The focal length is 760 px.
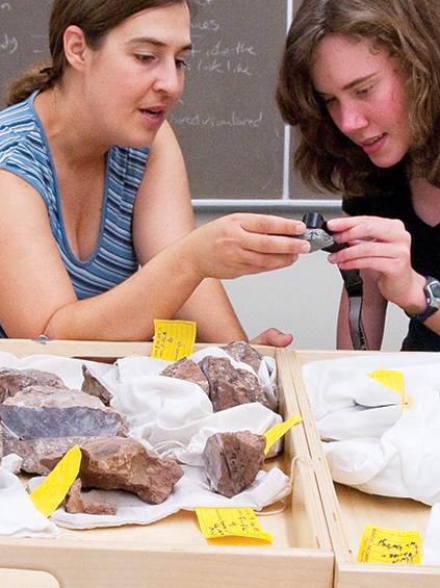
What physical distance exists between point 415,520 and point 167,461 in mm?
290

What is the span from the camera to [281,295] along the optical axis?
8.53 ft

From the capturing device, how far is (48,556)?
25.7 inches

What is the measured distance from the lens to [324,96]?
150cm

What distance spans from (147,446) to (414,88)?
858mm

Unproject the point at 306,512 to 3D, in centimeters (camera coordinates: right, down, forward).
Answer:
(9, 22, 75)

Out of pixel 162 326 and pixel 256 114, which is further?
pixel 256 114

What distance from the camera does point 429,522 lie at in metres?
0.75

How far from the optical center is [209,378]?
1.06 metres

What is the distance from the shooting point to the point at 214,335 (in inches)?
61.3

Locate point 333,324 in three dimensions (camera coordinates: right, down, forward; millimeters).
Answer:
(389, 104, 2584)

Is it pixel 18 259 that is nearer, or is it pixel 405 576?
pixel 405 576

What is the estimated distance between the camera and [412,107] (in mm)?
1398

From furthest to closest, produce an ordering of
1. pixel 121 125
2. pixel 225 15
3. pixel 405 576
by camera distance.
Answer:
1. pixel 225 15
2. pixel 121 125
3. pixel 405 576

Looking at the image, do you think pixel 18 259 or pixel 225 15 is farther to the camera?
pixel 225 15

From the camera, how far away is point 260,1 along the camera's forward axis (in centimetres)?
243

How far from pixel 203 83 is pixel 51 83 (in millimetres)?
991

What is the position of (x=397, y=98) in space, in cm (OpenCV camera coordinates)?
(33, -37, 142)

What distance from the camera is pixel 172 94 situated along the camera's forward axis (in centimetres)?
146

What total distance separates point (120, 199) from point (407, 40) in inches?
26.3

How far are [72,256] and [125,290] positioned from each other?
293 millimetres

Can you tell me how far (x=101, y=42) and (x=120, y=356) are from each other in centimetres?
58

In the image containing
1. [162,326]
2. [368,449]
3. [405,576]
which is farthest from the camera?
[162,326]
